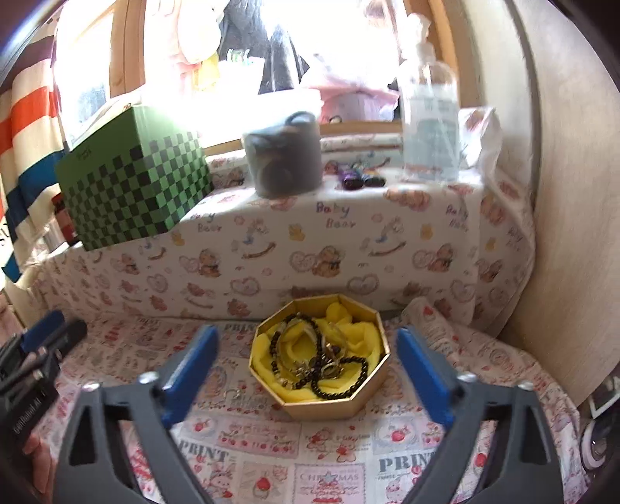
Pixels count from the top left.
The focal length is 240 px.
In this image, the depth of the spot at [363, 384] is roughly 6.1 inches.
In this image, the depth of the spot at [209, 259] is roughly 9.8 inches.
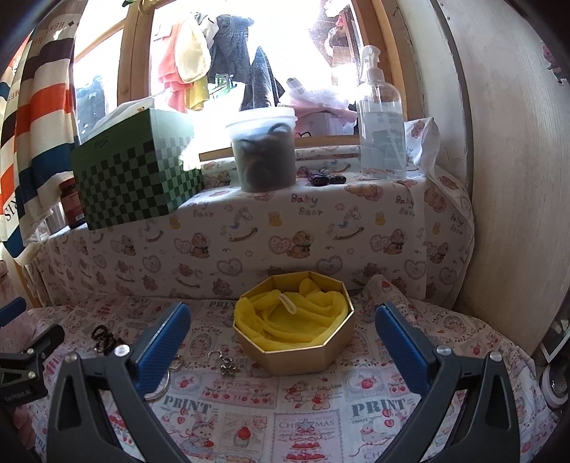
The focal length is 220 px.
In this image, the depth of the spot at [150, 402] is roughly 5.6 inches.
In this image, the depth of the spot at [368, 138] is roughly 10.5 inches.
